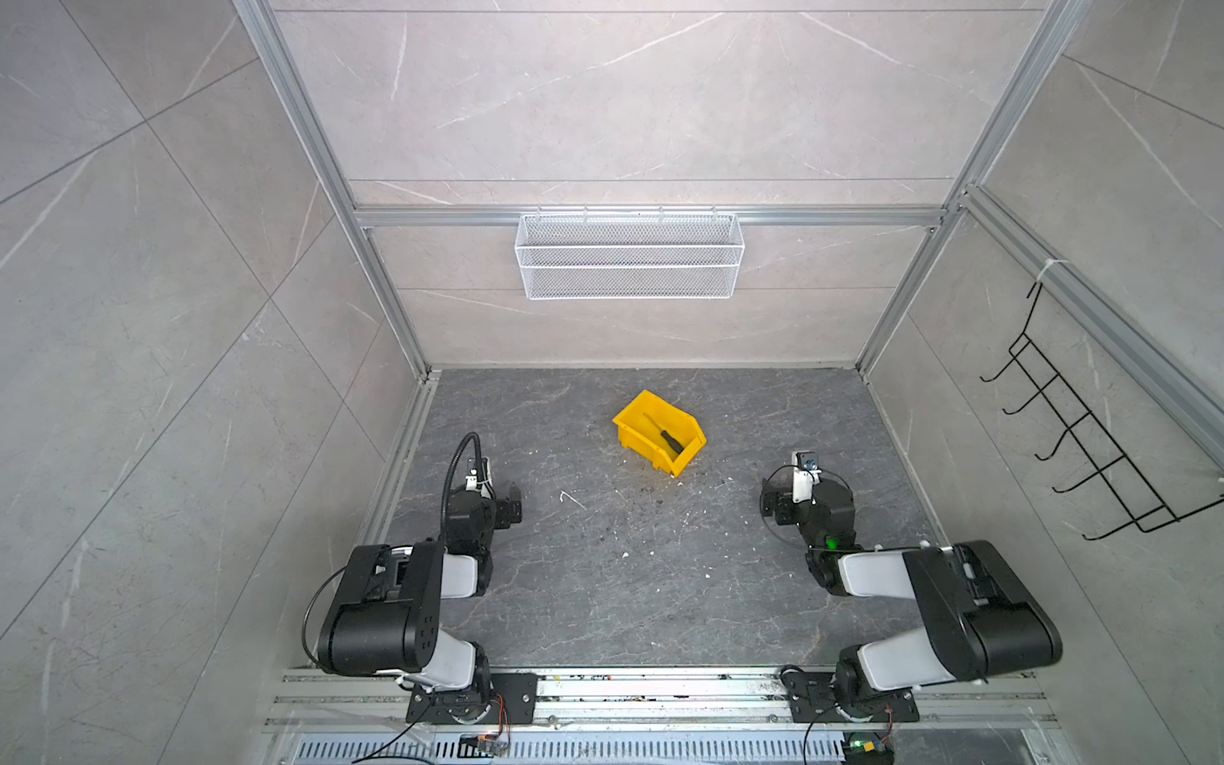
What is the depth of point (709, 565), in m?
0.896
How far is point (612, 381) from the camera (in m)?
1.209
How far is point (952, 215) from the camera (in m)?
0.926
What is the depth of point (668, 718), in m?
0.739
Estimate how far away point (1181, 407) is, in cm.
54.5
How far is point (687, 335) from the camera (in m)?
1.201
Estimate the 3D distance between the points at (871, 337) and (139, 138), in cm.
138.2
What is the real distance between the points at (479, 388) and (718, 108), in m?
0.810
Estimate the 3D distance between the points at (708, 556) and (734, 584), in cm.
6.9
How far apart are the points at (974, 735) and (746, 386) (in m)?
0.770
